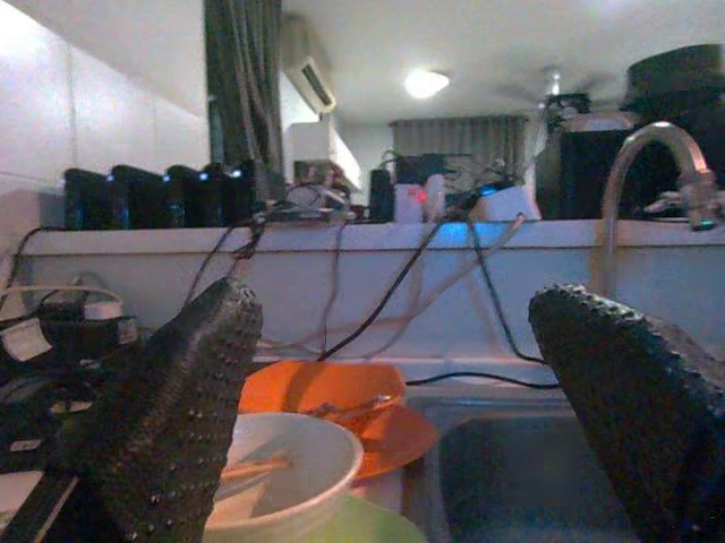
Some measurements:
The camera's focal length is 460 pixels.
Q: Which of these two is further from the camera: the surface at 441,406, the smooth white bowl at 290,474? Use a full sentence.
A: From the camera's viewpoint, the farther of the surface at 441,406 and the smooth white bowl at 290,474 is the surface at 441,406.
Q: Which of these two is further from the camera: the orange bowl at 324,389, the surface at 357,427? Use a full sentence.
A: From the camera's viewpoint, the farther of the orange bowl at 324,389 and the surface at 357,427 is the orange bowl at 324,389.
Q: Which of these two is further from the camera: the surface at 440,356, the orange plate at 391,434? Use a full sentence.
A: From the camera's viewpoint, the farther of the surface at 440,356 and the orange plate at 391,434 is the surface at 440,356.
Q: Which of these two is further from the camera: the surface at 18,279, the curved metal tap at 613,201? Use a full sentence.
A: From the camera's viewpoint, the farther of the surface at 18,279 and the curved metal tap at 613,201 is the surface at 18,279.
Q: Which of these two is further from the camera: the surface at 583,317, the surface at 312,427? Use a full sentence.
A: From the camera's viewpoint, the farther of the surface at 583,317 and the surface at 312,427 is the surface at 312,427.
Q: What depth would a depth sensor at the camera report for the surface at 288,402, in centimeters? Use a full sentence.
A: The z-distance from the camera to the surface at 288,402 is 55.0 cm.
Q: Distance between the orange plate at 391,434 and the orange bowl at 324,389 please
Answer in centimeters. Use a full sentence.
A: The orange bowl at 324,389 lies at a distance from the orange plate at 391,434 of about 10.8 cm.
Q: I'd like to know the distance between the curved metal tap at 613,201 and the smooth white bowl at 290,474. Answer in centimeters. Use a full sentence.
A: The smooth white bowl at 290,474 lies at a distance from the curved metal tap at 613,201 of about 49.5 cm.
